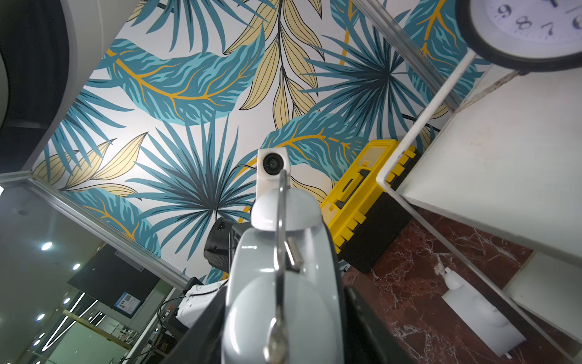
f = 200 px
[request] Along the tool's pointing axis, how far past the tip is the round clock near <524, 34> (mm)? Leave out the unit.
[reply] 95
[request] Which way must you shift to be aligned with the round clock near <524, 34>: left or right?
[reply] right
